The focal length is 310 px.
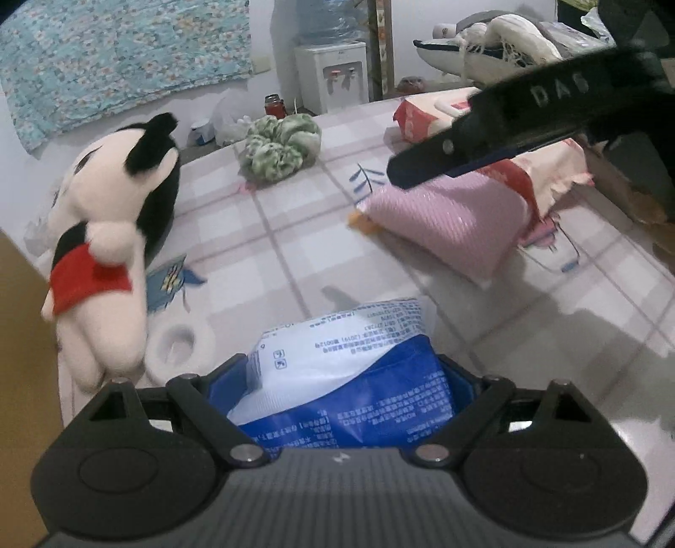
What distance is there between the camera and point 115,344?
15.1 cm

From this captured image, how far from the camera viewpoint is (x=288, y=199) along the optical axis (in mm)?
258

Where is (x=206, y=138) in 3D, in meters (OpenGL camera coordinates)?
(-0.628, 0.735, -1.308)

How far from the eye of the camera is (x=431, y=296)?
18.7 cm

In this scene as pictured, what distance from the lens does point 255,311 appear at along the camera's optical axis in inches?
7.60

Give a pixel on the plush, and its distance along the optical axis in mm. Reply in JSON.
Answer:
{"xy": [106, 236], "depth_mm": 151}

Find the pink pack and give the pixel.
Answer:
(452,224)

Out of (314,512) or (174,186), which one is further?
(174,186)

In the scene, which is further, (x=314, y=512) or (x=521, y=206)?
(x=521, y=206)

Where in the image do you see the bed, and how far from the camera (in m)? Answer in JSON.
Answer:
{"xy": [295, 236], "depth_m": 0.230}

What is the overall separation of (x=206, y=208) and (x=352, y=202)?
13.3cm

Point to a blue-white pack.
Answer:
(346, 371)

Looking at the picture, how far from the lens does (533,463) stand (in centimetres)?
4.9

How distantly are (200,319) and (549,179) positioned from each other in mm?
276

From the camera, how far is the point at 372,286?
196mm

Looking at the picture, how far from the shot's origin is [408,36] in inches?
49.15

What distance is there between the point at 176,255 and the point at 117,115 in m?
1.467

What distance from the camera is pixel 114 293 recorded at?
0.510ft

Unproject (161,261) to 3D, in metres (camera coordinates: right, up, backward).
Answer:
(-0.143, 0.023, -0.230)

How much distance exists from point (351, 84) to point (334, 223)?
1.410 m

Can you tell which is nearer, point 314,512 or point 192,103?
point 314,512
